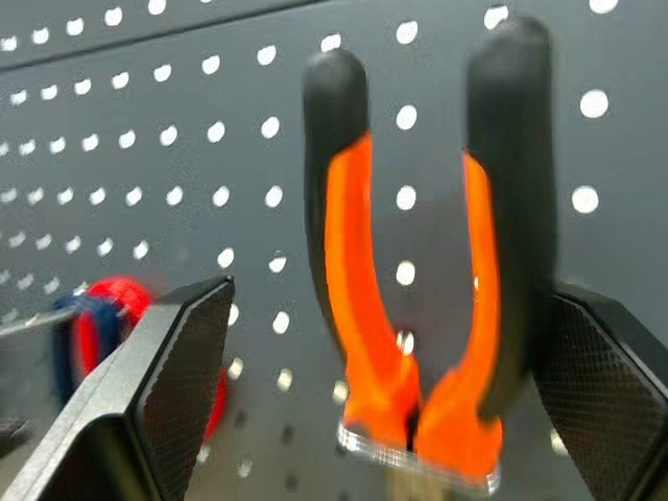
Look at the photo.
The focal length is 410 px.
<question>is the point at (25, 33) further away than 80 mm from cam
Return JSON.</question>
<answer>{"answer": true}</answer>
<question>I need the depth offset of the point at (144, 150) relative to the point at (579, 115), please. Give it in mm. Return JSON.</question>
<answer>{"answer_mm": 58}</answer>
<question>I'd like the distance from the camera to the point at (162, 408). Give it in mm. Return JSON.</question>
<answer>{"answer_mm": 63}</answer>
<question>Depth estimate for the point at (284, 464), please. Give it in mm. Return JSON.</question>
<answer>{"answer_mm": 163}</answer>
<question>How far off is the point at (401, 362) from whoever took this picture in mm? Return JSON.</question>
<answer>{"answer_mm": 99}</answer>
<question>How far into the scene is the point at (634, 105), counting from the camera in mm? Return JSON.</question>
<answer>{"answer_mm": 108}</answer>
